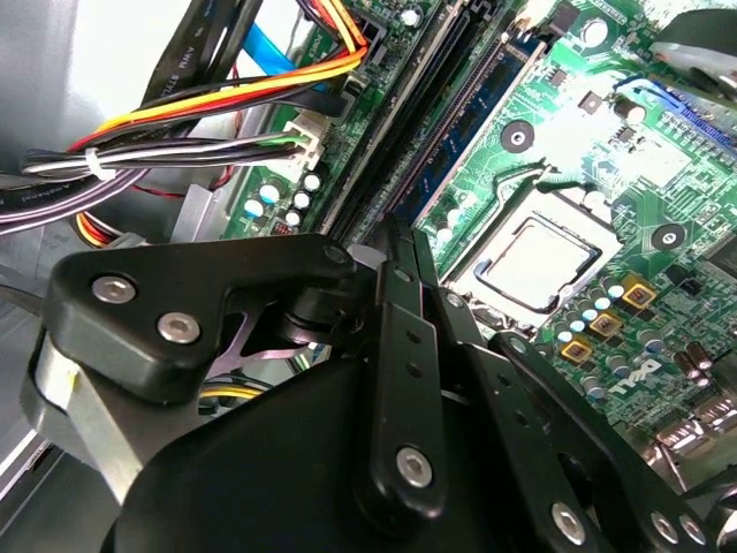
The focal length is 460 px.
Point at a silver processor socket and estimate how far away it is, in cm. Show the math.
Location: (548, 242)
Opposite edges: (488, 306), (595, 191)
Size in the image = sqrt((595 - 488)^2 + (306 - 191)^2) = 157 px
Actual size: about 6.3 cm
Distance from the camera = focal length * actual size / size in the image = 460 * 6.3 / 157 = 18.5 cm
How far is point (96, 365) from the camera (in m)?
0.069
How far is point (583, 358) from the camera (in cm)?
20.8
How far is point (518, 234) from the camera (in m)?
0.181
